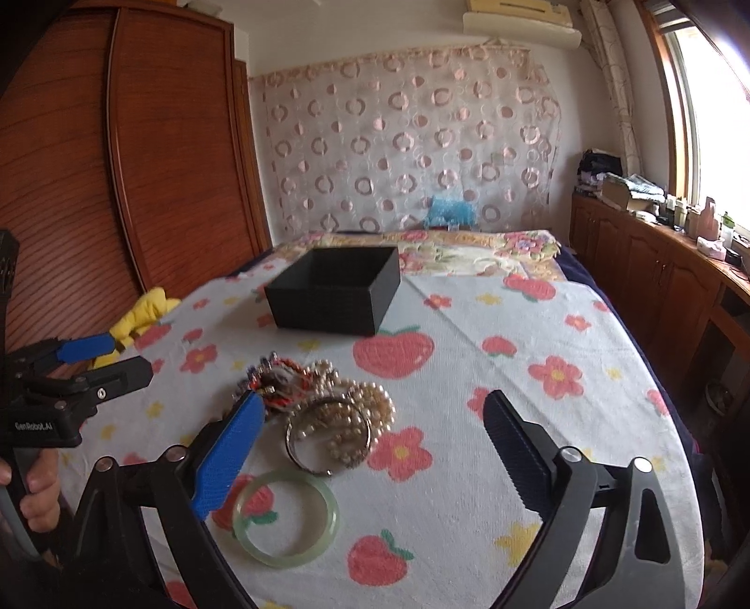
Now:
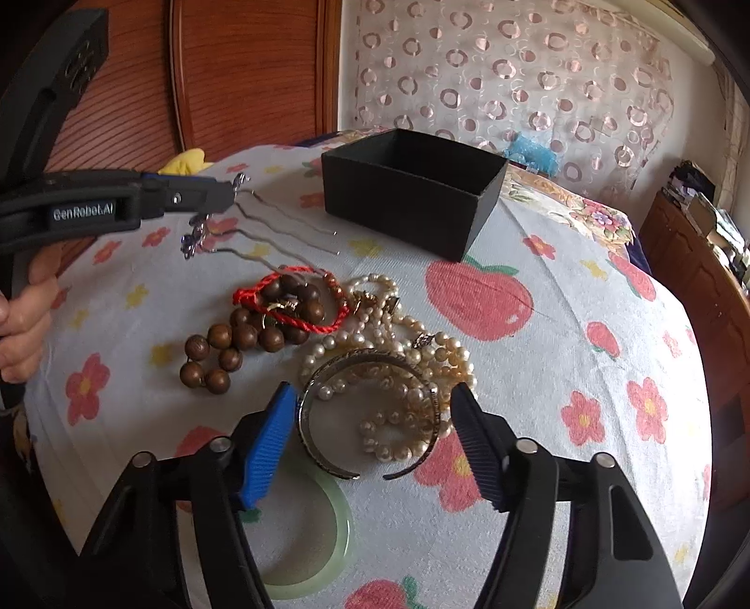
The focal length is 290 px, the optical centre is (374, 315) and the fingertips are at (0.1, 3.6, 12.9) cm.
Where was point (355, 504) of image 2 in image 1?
[336, 491]
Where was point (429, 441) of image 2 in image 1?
[369, 442]
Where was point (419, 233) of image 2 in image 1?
[342, 325]
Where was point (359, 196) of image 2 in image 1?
[295, 311]
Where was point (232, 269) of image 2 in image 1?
[223, 379]
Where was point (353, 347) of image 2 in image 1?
[310, 402]
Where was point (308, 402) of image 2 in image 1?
[292, 442]
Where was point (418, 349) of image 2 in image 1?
[350, 396]
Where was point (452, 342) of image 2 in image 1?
[371, 386]
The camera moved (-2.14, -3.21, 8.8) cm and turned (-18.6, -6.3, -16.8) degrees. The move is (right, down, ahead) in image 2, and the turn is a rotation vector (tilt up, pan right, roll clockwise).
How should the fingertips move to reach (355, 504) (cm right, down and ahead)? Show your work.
Same point in image 1: (336, 491)
Lens distortion: large, but it has little effect on this depth
Corrected for the turn = (336, 491) rotated by (18.6, 6.3, 16.8) degrees = (340, 369)
Disparity in y = 369 − 504 = -135 px
Pixels from centre = 369 − 315 = 54 px
Depth = (focal length × move down − pixels from centre × move ahead) / disparity = (290 × (-3.21) − 54 × 8.8) / (-135) = (-930.9 − 475.2) / (-135) = -1406.1 / (-135) = 10.4 cm
Right of the camera ≈ -0.8 cm
Down from the camera ≈ 8.1 cm
Offset = (right, down, depth) − fingertips = (-0.8, 8.1, 10.4) − (0.1, 3.6, 12.9) = (-0.9, 4.5, -2.5) cm
Between the fingers? no
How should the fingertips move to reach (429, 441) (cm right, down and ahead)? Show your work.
Same point in image 1: (369, 442)
Lens distortion: small
Corrected for the turn = (369, 442) rotated by (18.6, 6.3, 16.8) degrees = (379, 340)
Disparity in y = 340 − 441 = -101 px
Pixels from centre = 340 − 315 = 25 px
Depth = (focal length × move down − pixels from centre × move ahead) / disparity = (290 × (-3.21) − 25 × 8.8) / (-101) = (-930.9 − 220) / (-101) = -1150.9 / (-101) = 11.4 cm
Right of the camera ≈ 2.4 cm
Down from the camera ≈ 5.4 cm
Offset = (right, down, depth) − fingertips = (2.4, 5.4, 11.4) − (0.1, 3.6, 12.9) = (2.3, 1.8, -1.5) cm
Between the fingers? maybe
